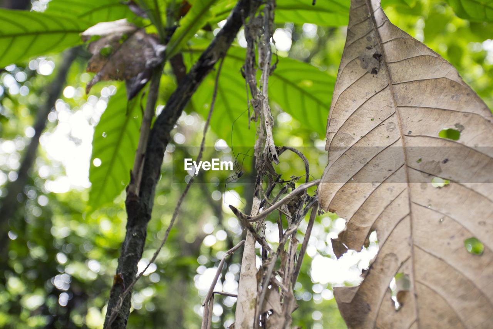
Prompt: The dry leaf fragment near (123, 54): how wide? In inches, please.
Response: 2.7 inches

